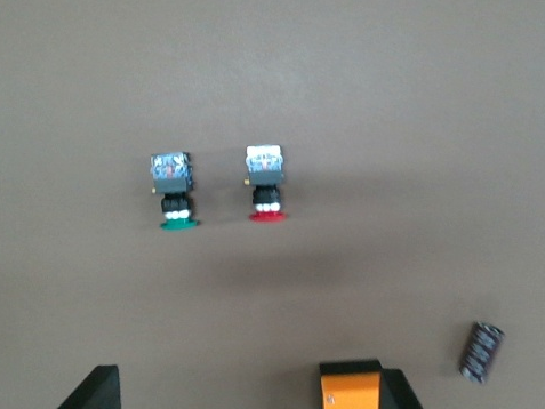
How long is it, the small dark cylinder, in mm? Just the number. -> 66
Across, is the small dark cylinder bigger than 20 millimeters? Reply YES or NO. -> YES
